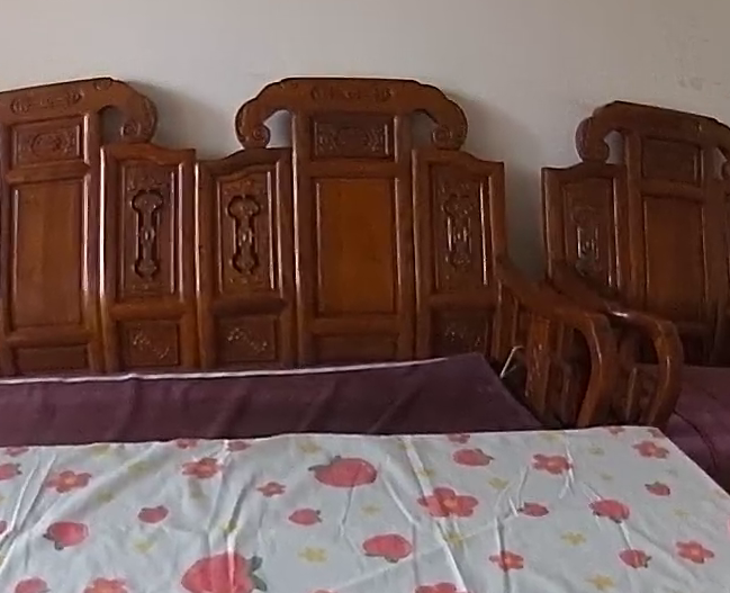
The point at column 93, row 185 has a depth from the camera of 1.5 m.
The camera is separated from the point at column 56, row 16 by 1.5 m.
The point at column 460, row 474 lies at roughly 0.8 m from the camera.
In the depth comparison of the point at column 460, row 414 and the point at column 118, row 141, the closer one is the point at column 460, row 414.
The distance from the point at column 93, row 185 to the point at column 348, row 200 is 0.6 m.
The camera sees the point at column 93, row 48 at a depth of 1.5 m.
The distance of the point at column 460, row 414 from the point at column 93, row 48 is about 1.2 m.
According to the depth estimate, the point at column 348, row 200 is 1.6 m from the camera.
